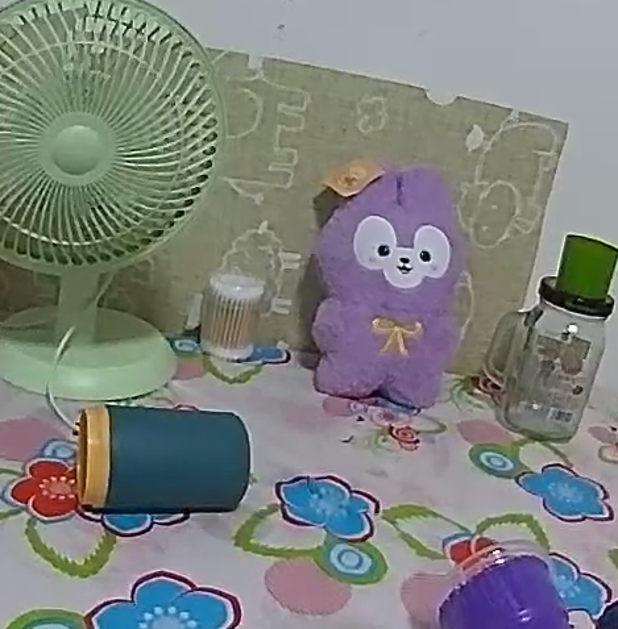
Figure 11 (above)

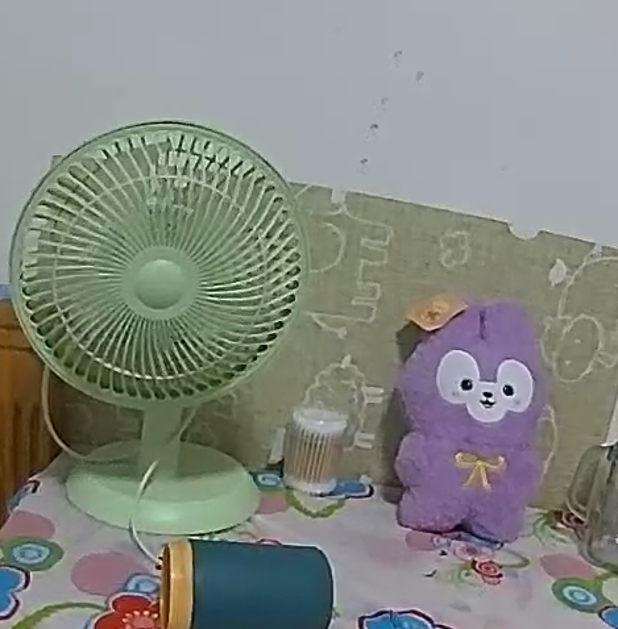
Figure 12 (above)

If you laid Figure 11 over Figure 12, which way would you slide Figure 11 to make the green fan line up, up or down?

Down.

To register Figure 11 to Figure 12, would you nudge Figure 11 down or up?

Down.

